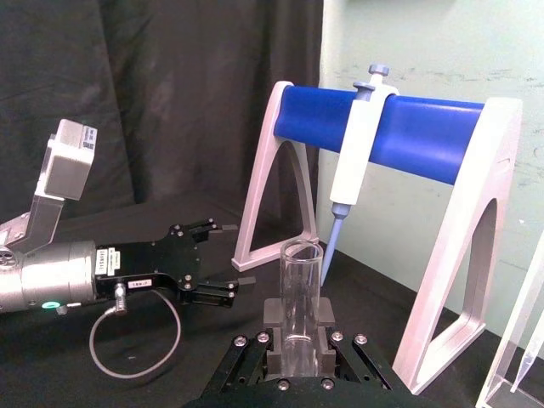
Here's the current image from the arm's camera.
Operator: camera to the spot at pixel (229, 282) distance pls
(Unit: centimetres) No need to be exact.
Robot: 34 cm
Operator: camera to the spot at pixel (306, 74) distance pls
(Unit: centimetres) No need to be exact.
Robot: 81 cm
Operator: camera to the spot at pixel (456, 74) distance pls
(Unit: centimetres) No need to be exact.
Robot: 63 cm
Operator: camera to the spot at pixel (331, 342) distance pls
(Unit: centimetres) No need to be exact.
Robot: 14 cm
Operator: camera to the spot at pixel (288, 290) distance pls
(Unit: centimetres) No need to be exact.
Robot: 14 cm
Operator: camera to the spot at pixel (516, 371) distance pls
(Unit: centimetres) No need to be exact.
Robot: 35 cm
